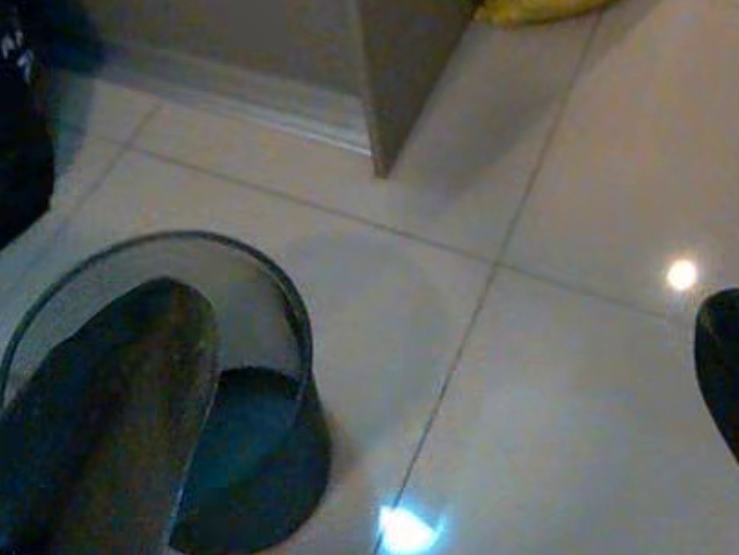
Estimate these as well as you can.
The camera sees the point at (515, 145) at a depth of 98.0 cm.
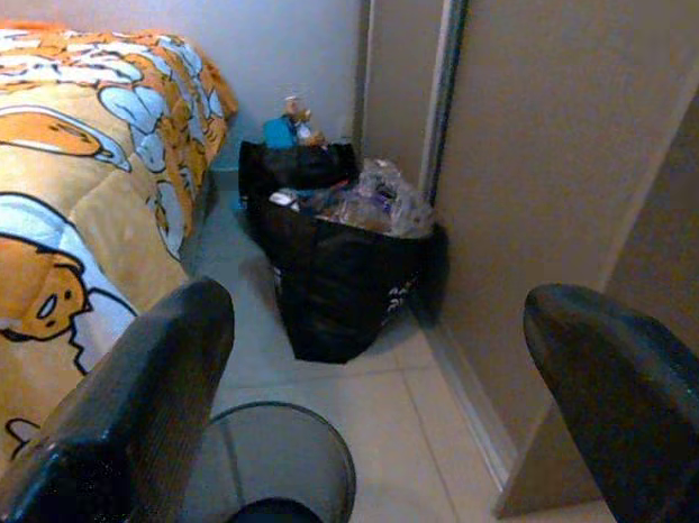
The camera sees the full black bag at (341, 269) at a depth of 103.3 cm.
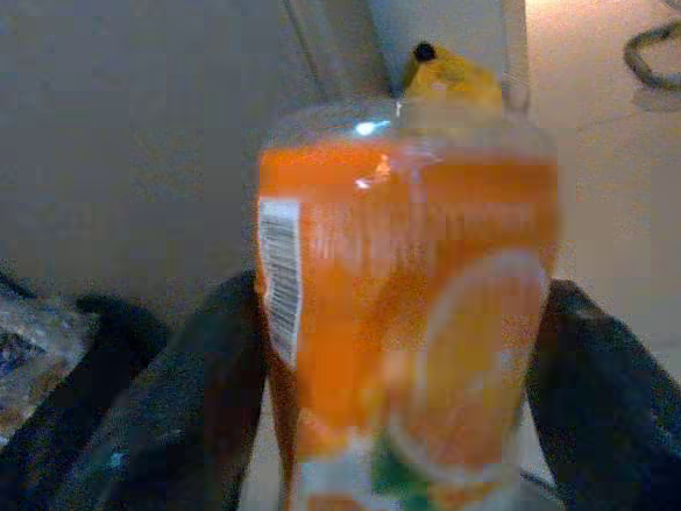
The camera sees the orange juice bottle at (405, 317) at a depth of 6.6 cm.
